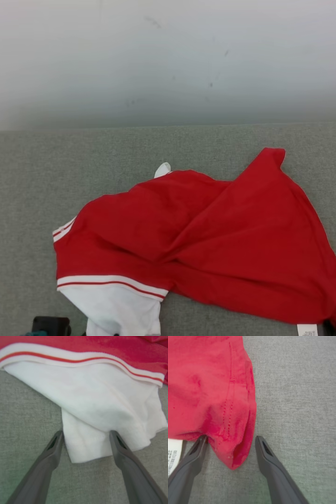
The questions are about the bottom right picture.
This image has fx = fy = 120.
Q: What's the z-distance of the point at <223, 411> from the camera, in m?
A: 0.089 metres
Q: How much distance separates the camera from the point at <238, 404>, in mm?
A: 92 millimetres
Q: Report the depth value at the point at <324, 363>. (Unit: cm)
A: 15.0 centimetres
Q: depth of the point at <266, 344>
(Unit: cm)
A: 17.0 centimetres
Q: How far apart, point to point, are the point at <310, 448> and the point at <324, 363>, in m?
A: 0.107 metres
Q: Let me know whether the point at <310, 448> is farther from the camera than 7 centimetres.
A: yes
